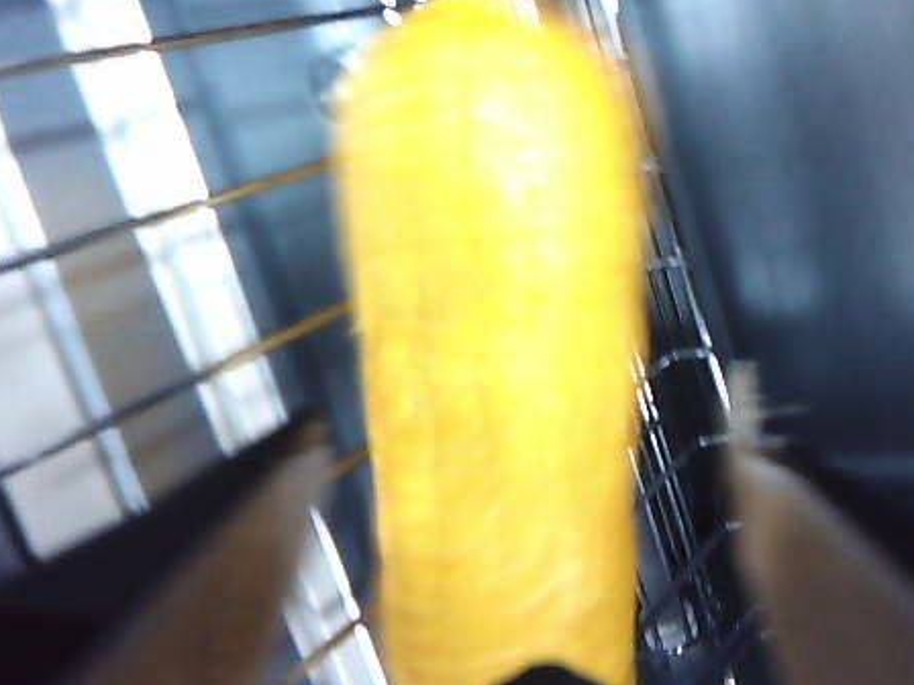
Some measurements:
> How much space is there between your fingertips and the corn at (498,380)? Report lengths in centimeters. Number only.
1.0
